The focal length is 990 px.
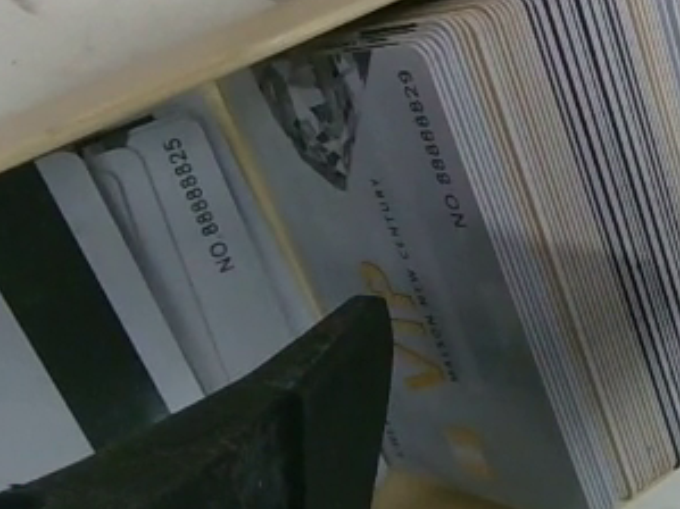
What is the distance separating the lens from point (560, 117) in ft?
0.458

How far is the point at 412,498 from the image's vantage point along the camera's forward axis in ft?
0.652

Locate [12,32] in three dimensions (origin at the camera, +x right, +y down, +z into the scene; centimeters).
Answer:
(-5.0, -3.6, 17.1)

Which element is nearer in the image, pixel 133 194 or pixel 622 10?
pixel 622 10

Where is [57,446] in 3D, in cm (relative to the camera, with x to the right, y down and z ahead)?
(-4.3, 3.0, 17.4)

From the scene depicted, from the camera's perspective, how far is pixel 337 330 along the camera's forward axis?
5.12 inches

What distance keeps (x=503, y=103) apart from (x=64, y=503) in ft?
0.264

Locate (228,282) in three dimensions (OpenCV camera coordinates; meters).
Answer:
(-0.018, 0.005, 0.182)

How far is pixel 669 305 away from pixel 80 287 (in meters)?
0.093

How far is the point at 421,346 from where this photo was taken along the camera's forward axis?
0.559 ft

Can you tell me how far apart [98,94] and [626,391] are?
9.9 cm

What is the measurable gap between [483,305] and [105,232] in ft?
0.202

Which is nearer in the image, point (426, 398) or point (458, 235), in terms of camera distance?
point (458, 235)

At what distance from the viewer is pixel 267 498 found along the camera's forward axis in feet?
0.315

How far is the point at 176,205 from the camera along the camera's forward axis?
0.576 ft

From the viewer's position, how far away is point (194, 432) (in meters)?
0.100

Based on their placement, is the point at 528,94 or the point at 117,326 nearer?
the point at 528,94

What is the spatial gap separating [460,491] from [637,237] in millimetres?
70

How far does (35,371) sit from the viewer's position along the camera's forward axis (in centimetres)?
17.1

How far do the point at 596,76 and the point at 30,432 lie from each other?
0.105 meters

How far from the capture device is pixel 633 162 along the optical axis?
0.472 ft
